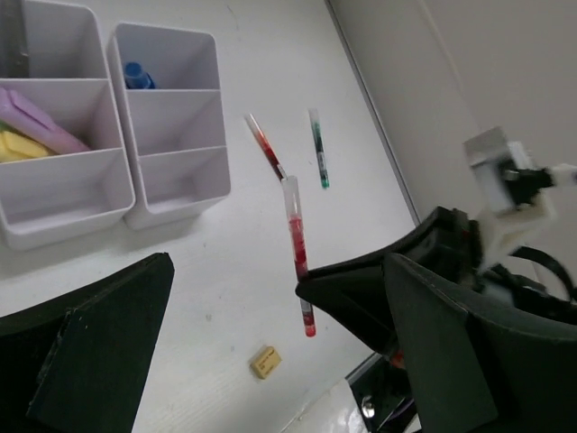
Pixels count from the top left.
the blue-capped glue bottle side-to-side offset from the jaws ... Left by 0.121 m.
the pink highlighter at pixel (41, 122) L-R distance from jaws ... Left by 0.177 m.
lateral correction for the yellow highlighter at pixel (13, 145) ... Left by 0.189 m.
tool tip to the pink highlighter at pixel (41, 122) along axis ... 0.138 m.
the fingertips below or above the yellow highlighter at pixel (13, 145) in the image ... Below.
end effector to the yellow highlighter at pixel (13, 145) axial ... 0.115 m.
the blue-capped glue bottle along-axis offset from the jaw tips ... 0.194 m.
